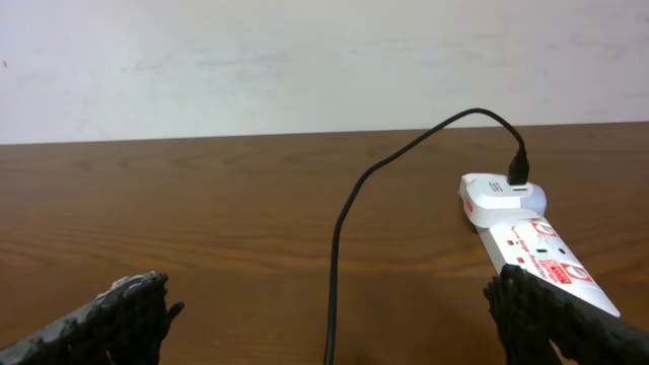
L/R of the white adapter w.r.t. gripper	right
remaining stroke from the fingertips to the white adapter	20.2 centimeters
